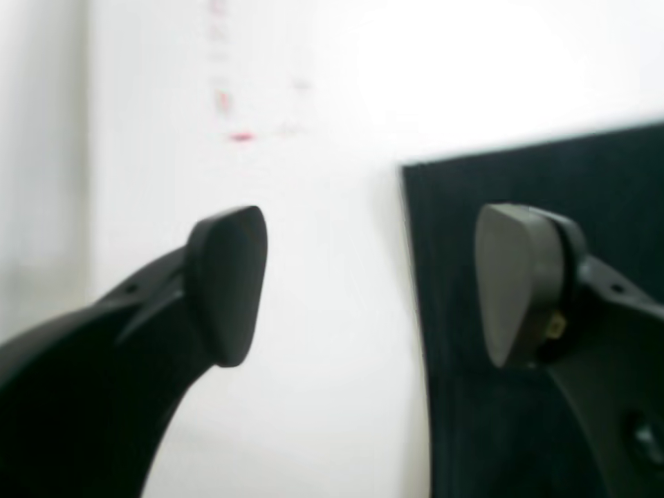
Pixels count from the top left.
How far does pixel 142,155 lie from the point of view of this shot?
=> 0.376m.
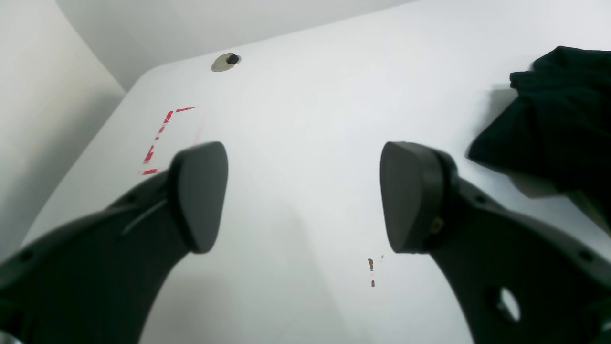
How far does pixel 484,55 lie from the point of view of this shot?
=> 0.372m.
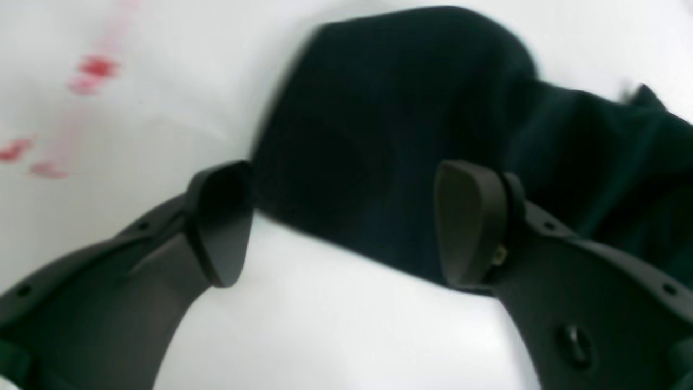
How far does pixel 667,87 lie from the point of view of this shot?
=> 0.237m.
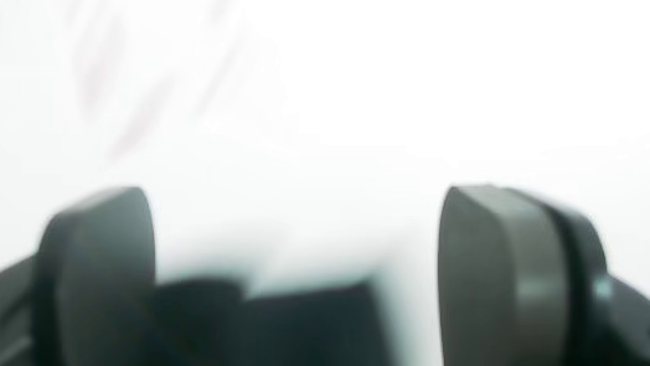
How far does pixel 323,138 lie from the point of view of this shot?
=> 0.259m.
